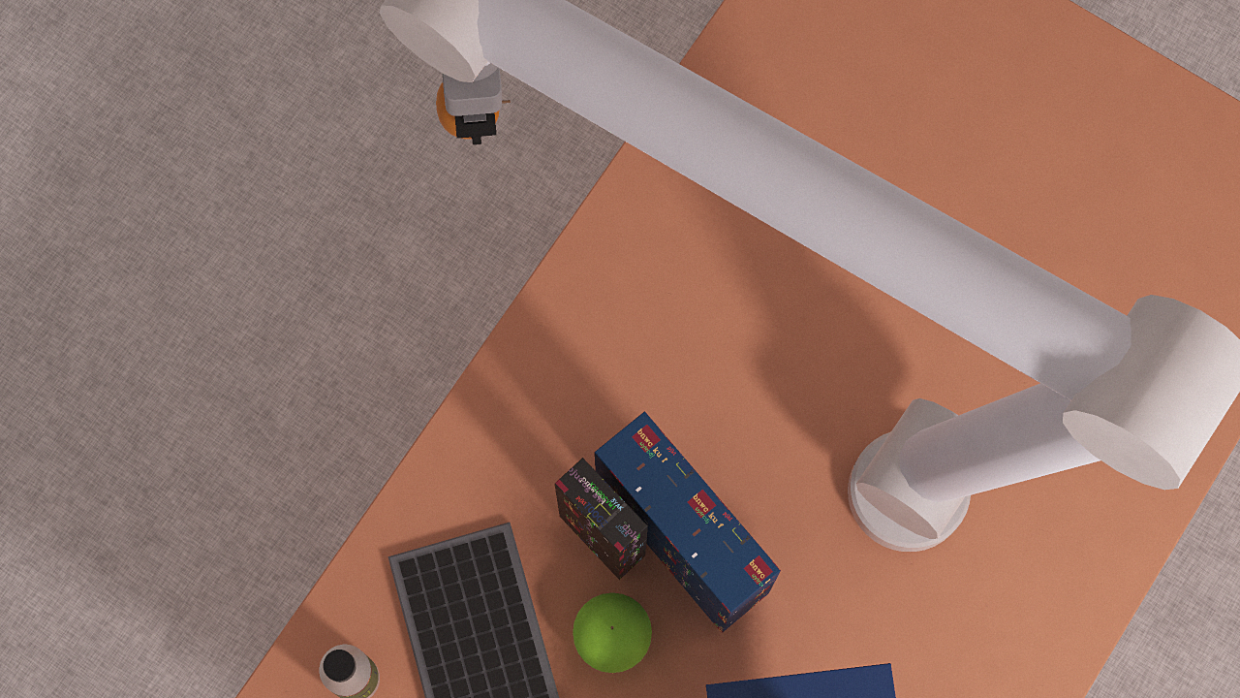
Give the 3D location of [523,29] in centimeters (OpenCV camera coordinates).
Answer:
(-7.5, -24.7, 160.6)

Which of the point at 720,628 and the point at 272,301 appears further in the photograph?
the point at 272,301

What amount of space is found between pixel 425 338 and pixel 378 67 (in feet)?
1.326

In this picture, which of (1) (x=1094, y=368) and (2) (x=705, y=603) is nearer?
(1) (x=1094, y=368)

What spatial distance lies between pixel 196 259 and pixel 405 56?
411 millimetres

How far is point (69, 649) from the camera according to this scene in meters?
2.731

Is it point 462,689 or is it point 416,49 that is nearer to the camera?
point 416,49

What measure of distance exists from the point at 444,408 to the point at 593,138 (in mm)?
826

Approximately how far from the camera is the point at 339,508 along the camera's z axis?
109.39 inches

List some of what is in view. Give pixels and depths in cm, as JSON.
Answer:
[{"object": "bottle", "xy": [349, 672], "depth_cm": 197.9}]

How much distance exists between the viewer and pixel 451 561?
212.4 centimetres

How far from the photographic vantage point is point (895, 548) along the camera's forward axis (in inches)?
83.80

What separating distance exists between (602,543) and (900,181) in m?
0.539

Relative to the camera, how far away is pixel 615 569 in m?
2.092

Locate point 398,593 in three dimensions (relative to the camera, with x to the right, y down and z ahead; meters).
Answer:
(-0.226, 0.250, 2.119)

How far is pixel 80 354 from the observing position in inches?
111.47

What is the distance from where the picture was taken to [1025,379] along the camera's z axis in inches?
86.22

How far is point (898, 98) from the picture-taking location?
2.269 m
